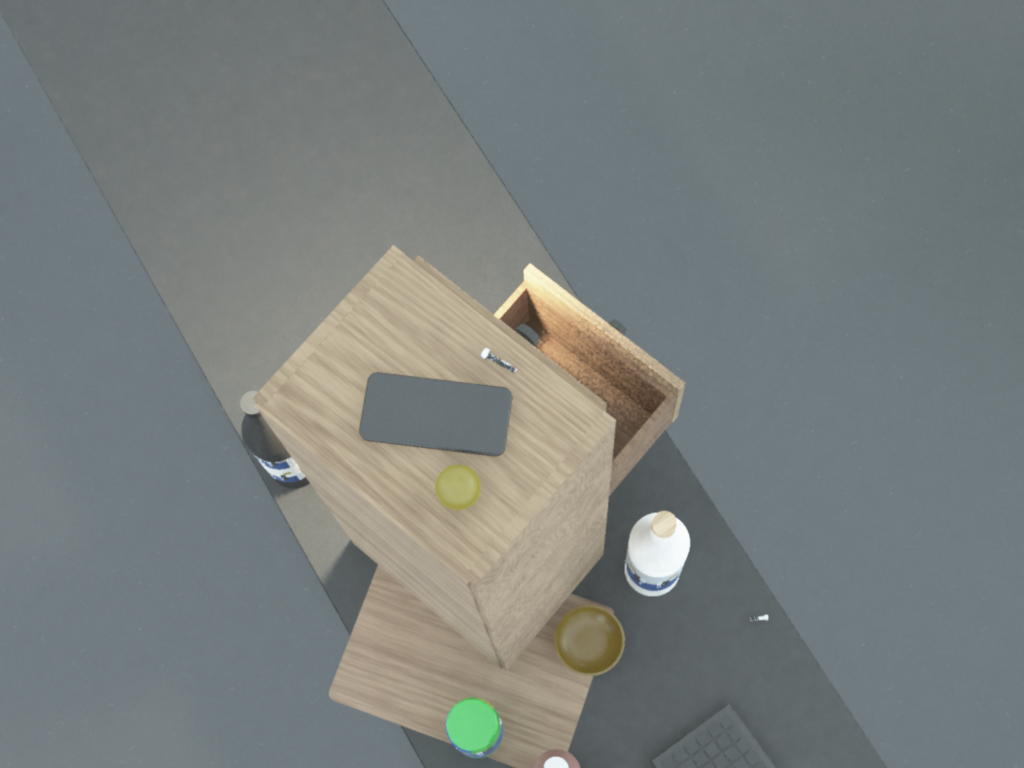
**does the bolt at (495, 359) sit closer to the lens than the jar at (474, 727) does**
yes

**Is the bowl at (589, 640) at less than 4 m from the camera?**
yes

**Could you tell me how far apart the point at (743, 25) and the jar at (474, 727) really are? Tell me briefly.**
The distance is about 1.97 m.

